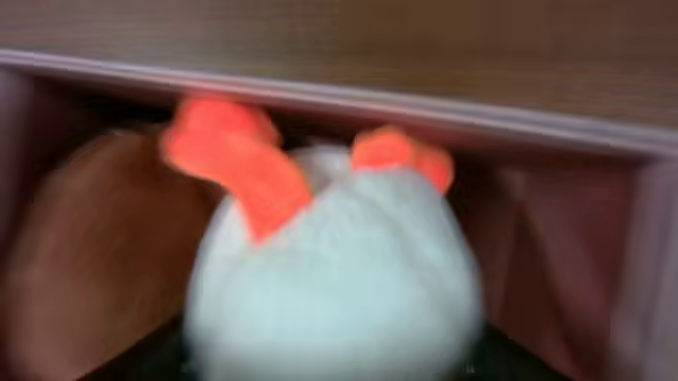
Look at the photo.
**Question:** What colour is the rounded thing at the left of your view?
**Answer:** The rounded thing at the left is brown.

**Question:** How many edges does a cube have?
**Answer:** Twelve edges

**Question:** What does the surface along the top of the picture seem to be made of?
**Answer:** It seems to be made of wood, or something with a wood-like finish.

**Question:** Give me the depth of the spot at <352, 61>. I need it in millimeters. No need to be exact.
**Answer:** ~167 millimetres

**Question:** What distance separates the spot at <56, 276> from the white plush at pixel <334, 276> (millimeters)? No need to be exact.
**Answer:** ~103 millimetres

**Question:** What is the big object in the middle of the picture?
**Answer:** It looks like a white plush toy with orange-red parts sticking up.

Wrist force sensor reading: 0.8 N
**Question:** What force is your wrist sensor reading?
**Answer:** My wrist force sensor reads 0.8 N.

